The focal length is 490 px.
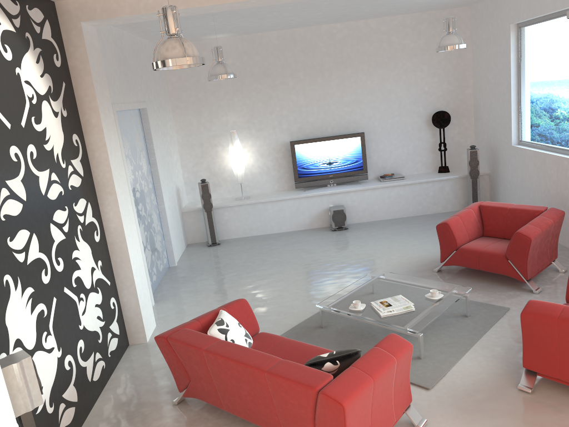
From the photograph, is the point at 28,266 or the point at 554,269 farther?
the point at 554,269

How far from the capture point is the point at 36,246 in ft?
12.1

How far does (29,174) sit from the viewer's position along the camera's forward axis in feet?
12.1

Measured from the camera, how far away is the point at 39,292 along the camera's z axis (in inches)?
143

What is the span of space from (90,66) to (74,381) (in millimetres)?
2850

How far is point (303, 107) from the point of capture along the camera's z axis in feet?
29.6

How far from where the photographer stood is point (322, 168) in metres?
9.03

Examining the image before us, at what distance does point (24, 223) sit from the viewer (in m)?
3.56

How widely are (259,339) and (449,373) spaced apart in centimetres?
163

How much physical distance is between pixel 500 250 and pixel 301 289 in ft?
7.87

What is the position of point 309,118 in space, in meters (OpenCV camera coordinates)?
(0.46, -1.74, 9.06)

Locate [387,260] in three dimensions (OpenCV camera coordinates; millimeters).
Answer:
(1434, 657, 6892)

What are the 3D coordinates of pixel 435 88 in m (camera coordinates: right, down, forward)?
(2.75, -2.28, 8.97)

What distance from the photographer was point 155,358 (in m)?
5.00

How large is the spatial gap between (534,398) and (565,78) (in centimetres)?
443

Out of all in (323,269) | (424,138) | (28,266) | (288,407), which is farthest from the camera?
(424,138)

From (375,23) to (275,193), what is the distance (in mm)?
3487

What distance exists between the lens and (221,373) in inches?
138

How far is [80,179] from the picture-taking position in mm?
4627

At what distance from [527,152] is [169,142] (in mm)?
5709

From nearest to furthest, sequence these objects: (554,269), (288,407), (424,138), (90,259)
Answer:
(288,407), (90,259), (554,269), (424,138)

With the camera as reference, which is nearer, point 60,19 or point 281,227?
point 60,19

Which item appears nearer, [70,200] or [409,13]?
[70,200]
